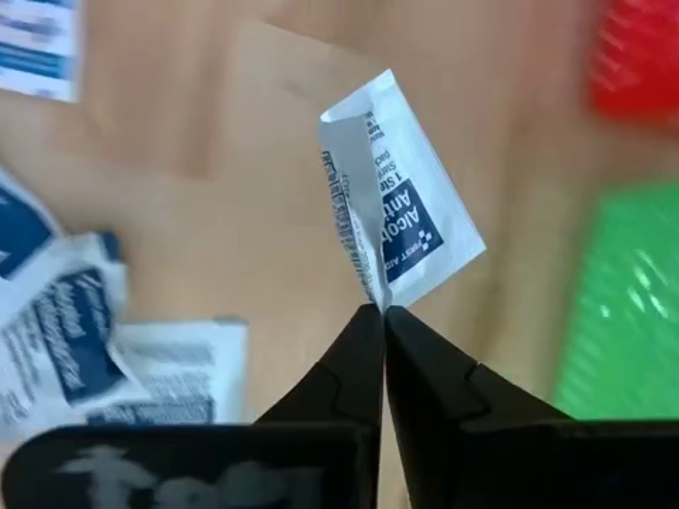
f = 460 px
* **camera depth of the point at (x=74, y=118) (cm):** 12.5
* **camera depth of the point at (x=447, y=386) (cm):** 6.7
* **camera depth of the point at (x=483, y=198) (cm):** 15.9
